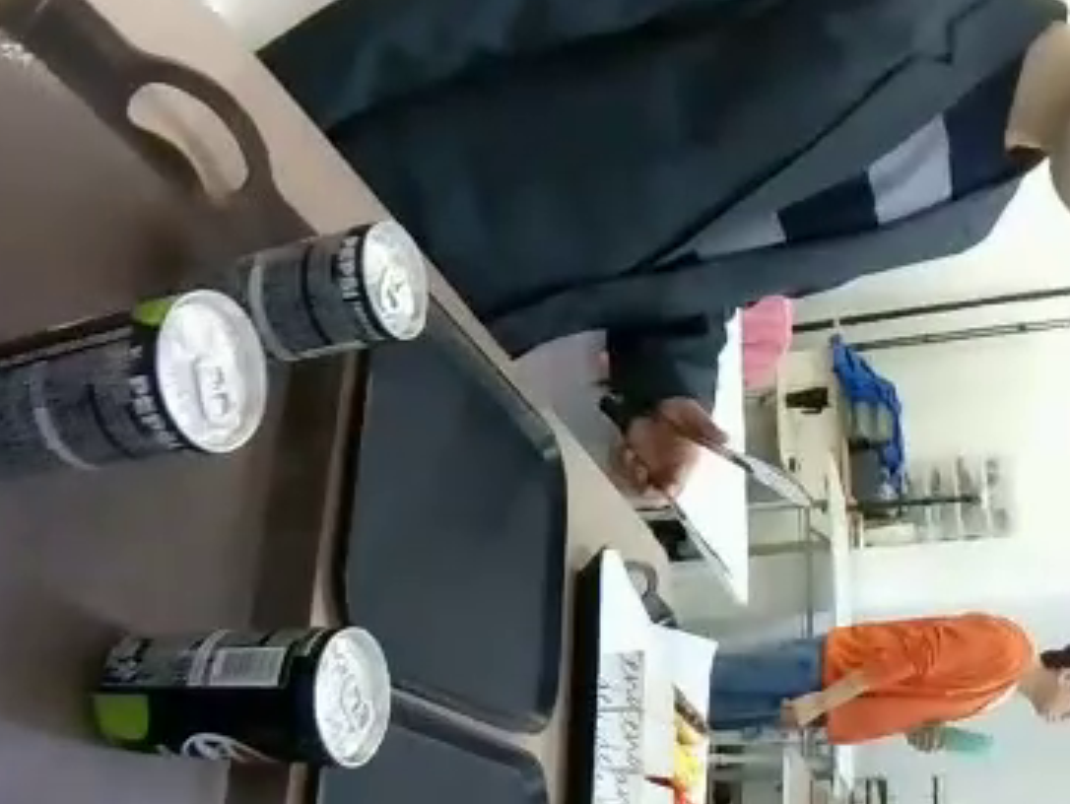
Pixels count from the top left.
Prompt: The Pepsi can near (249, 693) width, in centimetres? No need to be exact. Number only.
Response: 4

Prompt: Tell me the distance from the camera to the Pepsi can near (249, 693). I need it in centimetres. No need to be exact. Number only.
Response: 38

